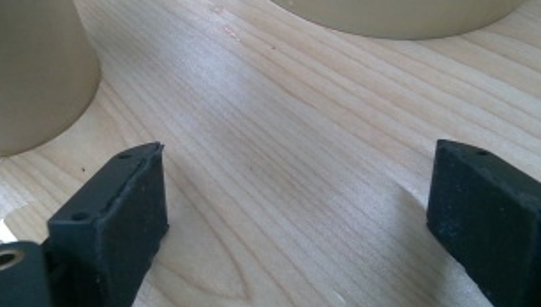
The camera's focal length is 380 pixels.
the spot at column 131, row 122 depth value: 12cm
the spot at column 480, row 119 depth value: 12cm
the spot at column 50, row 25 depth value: 9cm
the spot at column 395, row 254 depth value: 10cm
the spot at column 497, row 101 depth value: 12cm
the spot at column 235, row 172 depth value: 11cm
